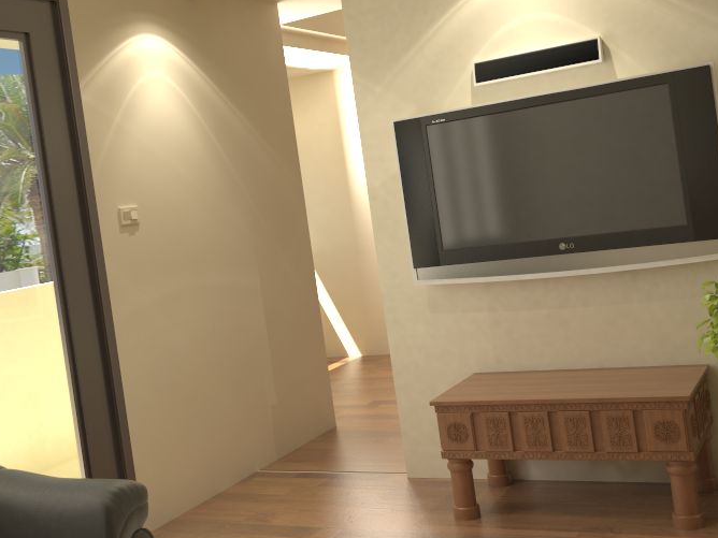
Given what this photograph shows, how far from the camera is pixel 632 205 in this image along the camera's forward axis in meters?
3.88

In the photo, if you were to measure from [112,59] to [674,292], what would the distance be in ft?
8.80

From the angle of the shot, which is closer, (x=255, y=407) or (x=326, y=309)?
(x=255, y=407)

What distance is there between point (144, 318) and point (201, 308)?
17.3 inches

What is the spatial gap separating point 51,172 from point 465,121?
1.79 meters

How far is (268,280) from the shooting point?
5342 millimetres

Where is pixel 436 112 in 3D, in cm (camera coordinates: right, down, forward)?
(34, -70, 421)

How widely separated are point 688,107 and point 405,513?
203cm

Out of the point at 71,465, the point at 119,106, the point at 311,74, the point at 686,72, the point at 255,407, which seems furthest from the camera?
the point at 311,74

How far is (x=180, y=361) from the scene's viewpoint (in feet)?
15.1

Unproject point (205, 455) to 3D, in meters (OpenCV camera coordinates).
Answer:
(-0.75, 0.92, 4.72)

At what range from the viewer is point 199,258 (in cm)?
480

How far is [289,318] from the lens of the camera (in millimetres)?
5509

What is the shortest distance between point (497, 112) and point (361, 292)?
435cm

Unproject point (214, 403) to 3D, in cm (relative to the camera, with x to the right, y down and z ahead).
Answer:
(-73, 67, 481)

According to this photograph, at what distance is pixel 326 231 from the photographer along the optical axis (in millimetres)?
8371

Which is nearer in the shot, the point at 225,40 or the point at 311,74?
the point at 225,40

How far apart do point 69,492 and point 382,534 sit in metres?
1.55

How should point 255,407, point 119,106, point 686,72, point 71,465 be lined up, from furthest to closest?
point 255,407 → point 119,106 → point 71,465 → point 686,72

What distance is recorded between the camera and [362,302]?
27.2ft

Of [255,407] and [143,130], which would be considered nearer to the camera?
[143,130]

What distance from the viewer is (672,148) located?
3.78 m

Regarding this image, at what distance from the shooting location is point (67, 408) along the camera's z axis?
400cm
